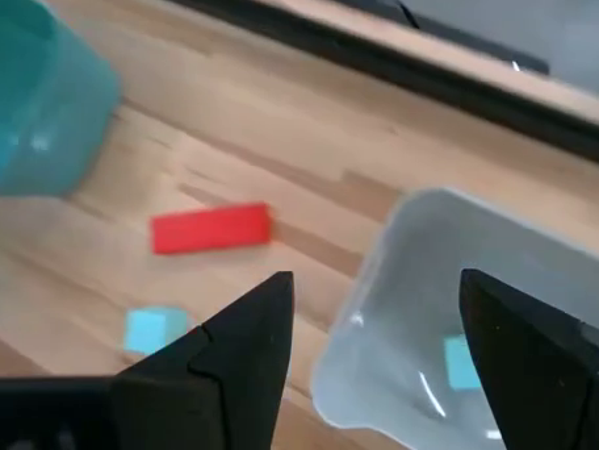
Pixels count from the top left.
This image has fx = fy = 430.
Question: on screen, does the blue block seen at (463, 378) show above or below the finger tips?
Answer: Below.

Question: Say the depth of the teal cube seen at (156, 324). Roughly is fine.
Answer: Approximately 30 centimetres.

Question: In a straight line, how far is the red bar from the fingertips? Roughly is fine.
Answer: Approximately 23 centimetres.

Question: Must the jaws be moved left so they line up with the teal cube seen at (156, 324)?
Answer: Yes.

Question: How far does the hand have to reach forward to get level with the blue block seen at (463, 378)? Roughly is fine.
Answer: Approximately 11 centimetres.

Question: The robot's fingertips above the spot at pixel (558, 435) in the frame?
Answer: Yes.

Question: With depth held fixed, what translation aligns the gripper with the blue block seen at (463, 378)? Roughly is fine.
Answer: 6 centimetres right / 13 centimetres down.

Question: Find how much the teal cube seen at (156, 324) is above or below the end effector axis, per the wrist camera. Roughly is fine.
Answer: 12 centimetres down.

